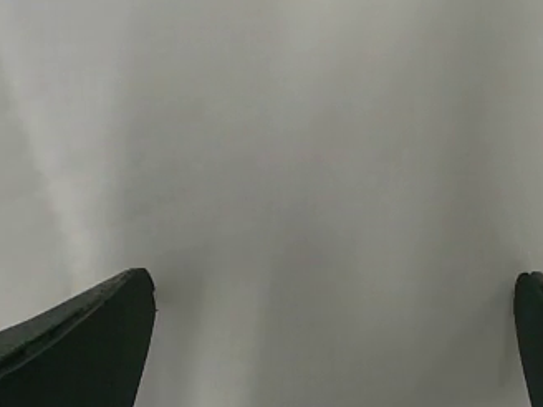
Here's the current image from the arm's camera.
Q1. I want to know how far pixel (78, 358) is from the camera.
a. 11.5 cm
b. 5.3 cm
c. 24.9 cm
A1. a

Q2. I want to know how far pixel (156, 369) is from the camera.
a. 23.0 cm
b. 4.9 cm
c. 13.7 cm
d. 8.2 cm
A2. a

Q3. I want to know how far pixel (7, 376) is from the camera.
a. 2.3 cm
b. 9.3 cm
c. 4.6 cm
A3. b

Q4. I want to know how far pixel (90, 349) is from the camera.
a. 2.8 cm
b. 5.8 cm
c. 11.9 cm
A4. c

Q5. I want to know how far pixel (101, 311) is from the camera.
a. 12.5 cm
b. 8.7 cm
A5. a

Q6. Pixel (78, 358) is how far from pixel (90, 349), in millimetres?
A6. 5 mm

